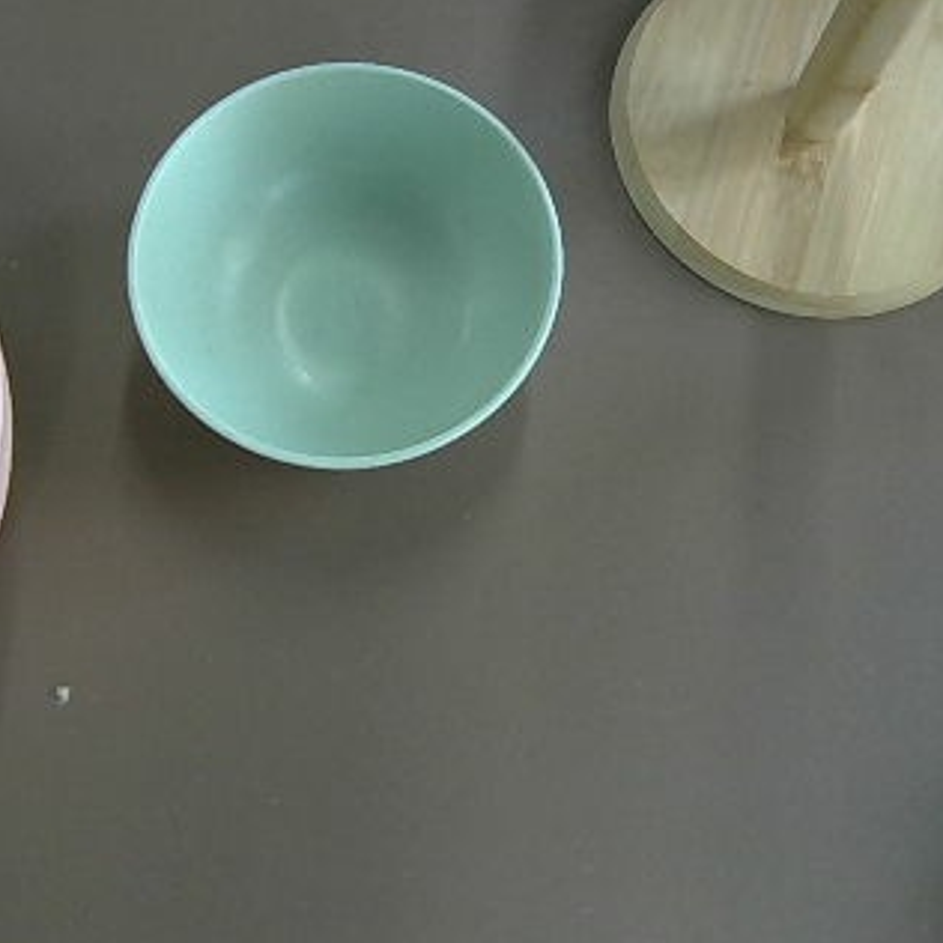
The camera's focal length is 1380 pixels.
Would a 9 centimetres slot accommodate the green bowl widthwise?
No.

